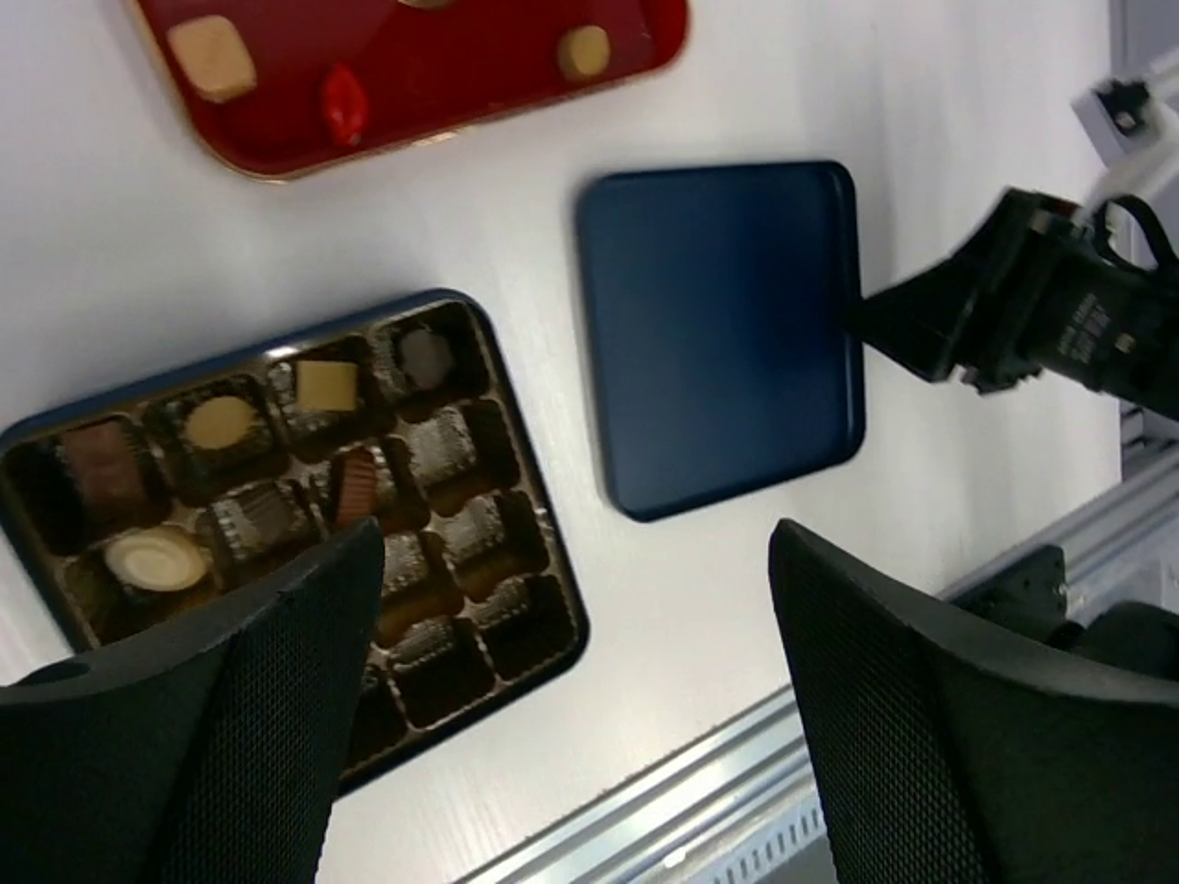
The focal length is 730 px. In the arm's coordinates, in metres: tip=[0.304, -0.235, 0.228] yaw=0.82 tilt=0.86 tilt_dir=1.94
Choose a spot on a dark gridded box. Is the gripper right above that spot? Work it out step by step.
Dark gridded box: pixel (549, 553)
Spot straight below the gripper: (392, 443)
Gap right in the picture: about 0.065 m
Gap up in the picture: about -0.052 m
Picture right, in the arm's axes = (cos(yaw), sin(yaw)) = (cos(0.82), sin(0.82)) = (0.682, 0.731)
Picture up, in the arm's axes = (-sin(yaw), cos(yaw)) = (-0.731, 0.682)
Move = gap right * picture right + gap up * picture up = 0.065 * (0.682, 0.731) + (-0.052) * (-0.731, 0.682) = (0.082, 0.012) m
Target = tip + move = (0.304, -0.235) + (0.082, 0.012) = (0.386, -0.223) m
Distance to move = sqrt(0.082^2 + 0.012^2) = 0.083 m
Lined up (within 0.02 m)? 0.083 >= 0.02, so no
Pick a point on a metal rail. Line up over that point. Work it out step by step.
Metal rail: pixel (774, 774)
Spot straight below the gripper: (392, 443)
Gap right in the picture: about 0.257 m
Gap up in the picture: about -0.247 m
Picture right, in the arm's axes = (cos(yaw), sin(yaw)) = (cos(0.82), sin(0.82)) = (0.682, 0.731)
Picture up, in the arm's axes = (-sin(yaw), cos(yaw)) = (-0.731, 0.682)
Move = gap right * picture right + gap up * picture up = 0.257 * (0.682, 0.731) + (-0.247) * (-0.731, 0.682) = (0.356, 0.019) m
Target = tip + move = (0.304, -0.235) + (0.356, 0.019) = (0.660, -0.216) m
Distance to move = sqrt(0.356^2 + 0.019^2) = 0.357 m
Lined up to begin with (within 0.02 m)? 0.357 >= 0.02, so no
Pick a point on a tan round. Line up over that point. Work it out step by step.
Tan round: pixel (584, 50)
Spot straight below the gripper: (392, 443)
Gap right in the picture: about 0.097 m
Gap up in the picture: about 0.177 m
Picture right, in the arm's axes = (cos(yaw), sin(yaw)) = (cos(0.82), sin(0.82)) = (0.682, 0.731)
Picture up, in the arm's axes = (-sin(yaw), cos(yaw)) = (-0.731, 0.682)
Move = gap right * picture right + gap up * picture up = 0.097 * (0.682, 0.731) + 0.177 * (-0.731, 0.682) = (-0.063, 0.192) m
Target = tip + move = (0.304, -0.235) + (-0.063, 0.192) = (0.241, -0.043) m
Distance to move = sqrt((-0.063)^2 + 0.192^2) = 0.202 m
Lined up to begin with (within 0.02 m)? 0.202 >= 0.02, so no
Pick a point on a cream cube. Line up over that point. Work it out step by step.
Cream cube: pixel (212, 56)
Spot straight below the gripper: (392, 443)
Gap right in the picture: about -0.059 m
Gap up in the picture: about 0.150 m
Picture right, in the arm's axes = (cos(yaw), sin(yaw)) = (cos(0.82), sin(0.82)) = (0.682, 0.731)
Picture up, in the arm's axes = (-sin(yaw), cos(yaw)) = (-0.731, 0.682)
Move = gap right * picture right + gap up * picture up = -0.059 * (0.682, 0.731) + 0.150 * (-0.731, 0.682) = (-0.150, 0.059) m
Target = tip + move = (0.304, -0.235) + (-0.150, 0.059) = (0.154, -0.176) m
Distance to move = sqrt((-0.150)^2 + 0.059^2) = 0.161 m
Lined up to begin with (within 0.02 m)? 0.161 >= 0.02, so no
